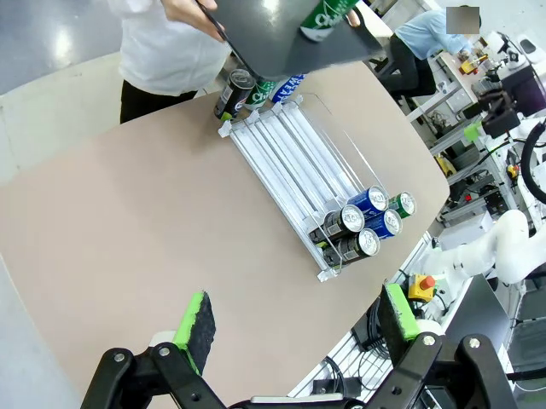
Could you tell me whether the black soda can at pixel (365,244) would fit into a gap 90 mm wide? yes
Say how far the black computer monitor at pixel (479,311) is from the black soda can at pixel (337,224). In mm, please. Somewhere around 925 mm.
